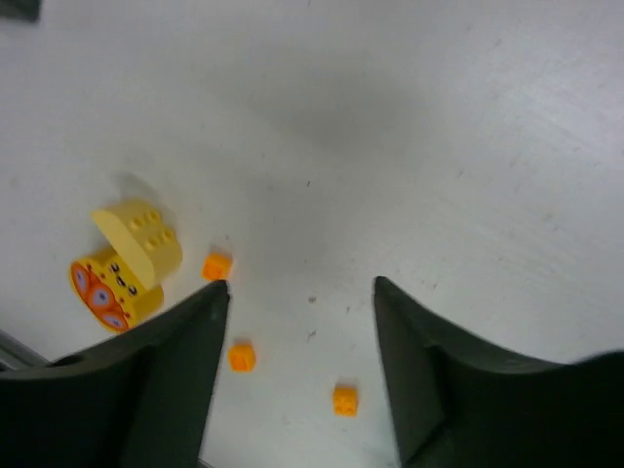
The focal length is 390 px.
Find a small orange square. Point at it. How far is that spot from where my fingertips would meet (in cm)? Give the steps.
Where the fingertips would meet: at (300, 286), depth: about 14.9 cm
Small orange square: at (217, 265), depth: about 25.8 cm
Forward = object depth - fingertip depth = 25.8 - 14.9 = 10.9 cm
Right of the fingertips: about -5.9 cm
Down from the fingertips: about 0.0 cm
Total distance = sqrt(forward^2 + right^2 + down^2) = sqrt(10.9^2 + (-5.9)^2 + 0.0^2) = 12.4 cm
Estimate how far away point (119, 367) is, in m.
0.069
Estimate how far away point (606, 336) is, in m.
0.212
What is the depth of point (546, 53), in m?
0.178
